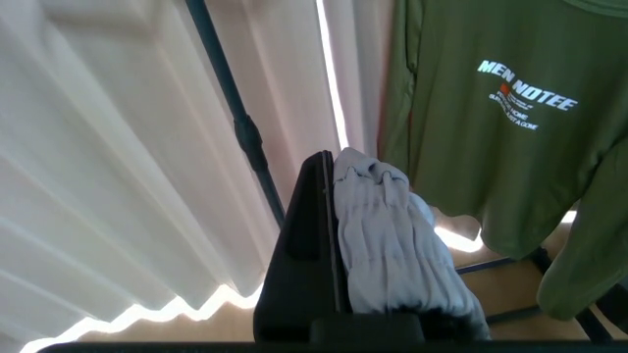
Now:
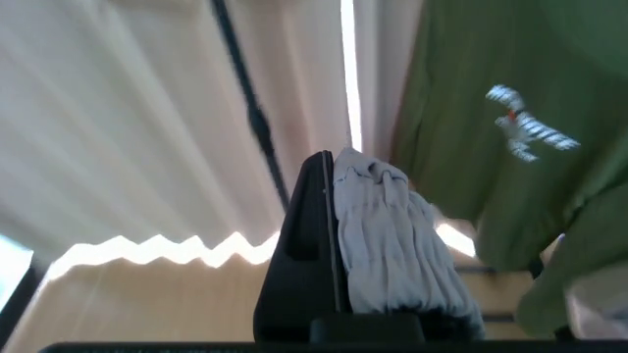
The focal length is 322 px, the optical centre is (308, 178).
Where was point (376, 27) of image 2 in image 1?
[351, 26]
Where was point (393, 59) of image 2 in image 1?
[370, 59]
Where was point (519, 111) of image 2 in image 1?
[514, 80]
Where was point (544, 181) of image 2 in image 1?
[549, 149]
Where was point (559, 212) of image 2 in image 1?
[573, 176]
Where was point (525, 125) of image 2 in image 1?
[522, 93]
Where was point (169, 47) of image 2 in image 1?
[131, 77]
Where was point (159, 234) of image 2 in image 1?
[135, 304]
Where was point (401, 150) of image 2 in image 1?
[390, 154]
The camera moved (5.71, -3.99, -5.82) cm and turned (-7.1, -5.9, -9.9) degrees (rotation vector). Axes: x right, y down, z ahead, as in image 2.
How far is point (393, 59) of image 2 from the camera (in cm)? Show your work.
Match in image 1: (370, 59)
Lens distortion: small
Without the rotation = (370, 59) rotated by (7.1, 5.9, 9.9) degrees = (435, 24)
Shift in x = 435 - 393 = 42 px
Pixels from centre = 435 - 308 = 127 px
Depth = (focal length · move right - pixels from centre · move ahead) / shift = (322 · 5.71 - 127 · (-5.82)) / 42 = (1838.62 - (-739.14)) / 42 = 2577.76 / 42 = 61.4 cm
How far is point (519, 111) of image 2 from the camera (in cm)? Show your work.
Match in image 1: (514, 80)
Lens distortion: small
Without the rotation = (514, 80) rotated by (7.1, 5.9, 9.9) degrees = (594, 70)
Shift in x = 594 - 519 = 75 px
Pixels from centre = 594 - 308 = 286 px
Depth = (focal length · move right - pixels from centre · move ahead) / shift = (322 · 5.71 - 286 · (-5.82)) / 75 = (1838.62 - (-1664.52)) / 75 = 3503.14 / 75 = 46.7 cm
